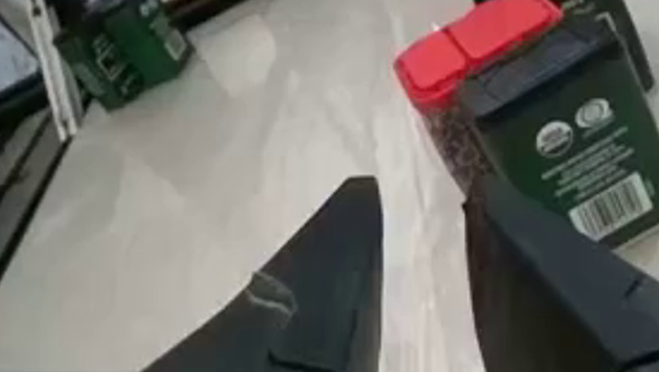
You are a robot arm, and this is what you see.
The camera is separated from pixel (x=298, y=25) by 64 centimeters.
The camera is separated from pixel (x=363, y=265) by 8 centimeters.
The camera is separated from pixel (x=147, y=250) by 48 centimeters.
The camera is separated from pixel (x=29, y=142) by 77 centimeters.
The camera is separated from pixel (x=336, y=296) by 7 centimeters.
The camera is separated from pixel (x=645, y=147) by 27 centimeters.
